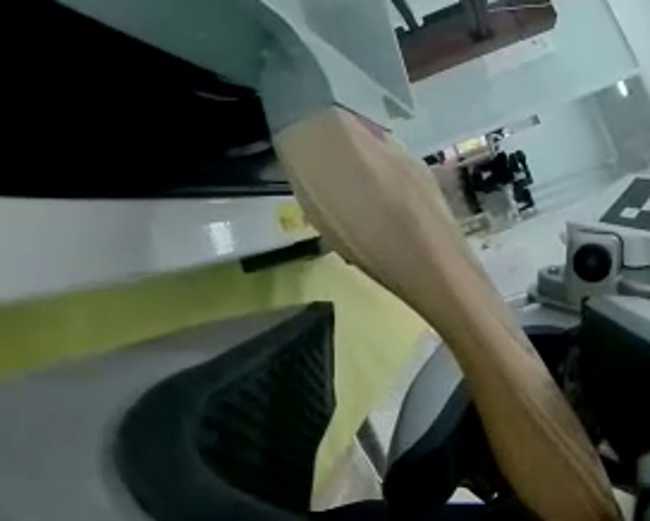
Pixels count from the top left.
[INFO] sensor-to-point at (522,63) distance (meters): 2.56
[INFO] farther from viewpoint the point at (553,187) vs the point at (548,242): point at (553,187)
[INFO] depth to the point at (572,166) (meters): 4.92
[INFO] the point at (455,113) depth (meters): 3.02
